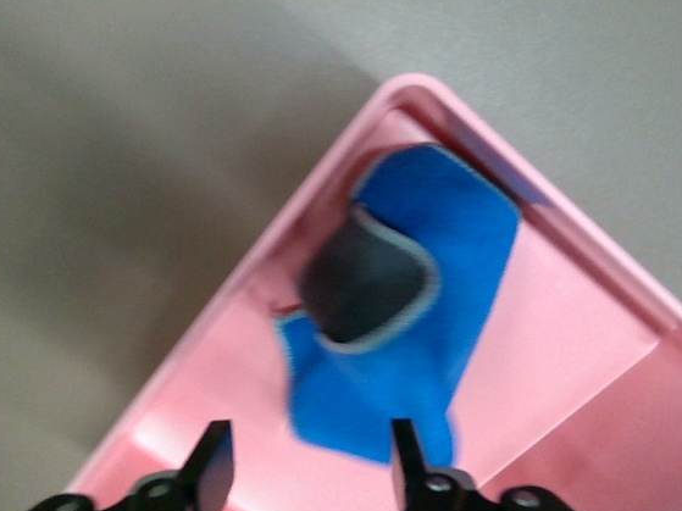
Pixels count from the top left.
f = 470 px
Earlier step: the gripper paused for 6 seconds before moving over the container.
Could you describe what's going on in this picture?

A pink container sits on a plain grey surface, with a blue piece of fabric lying inside it. Part of the fabric is folded over, showing a dark underside with a pale stitched edge. Two black gripper fingers reach in from the bottom of the view.

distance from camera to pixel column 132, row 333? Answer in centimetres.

31.8 centimeters

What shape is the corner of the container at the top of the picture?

It is a rounded corner.

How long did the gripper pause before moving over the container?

It paused for 6 seconds.

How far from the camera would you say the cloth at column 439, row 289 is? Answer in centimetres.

22.7 centimeters

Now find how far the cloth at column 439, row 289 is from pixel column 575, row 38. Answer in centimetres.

14.9 centimeters

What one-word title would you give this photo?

Cloth

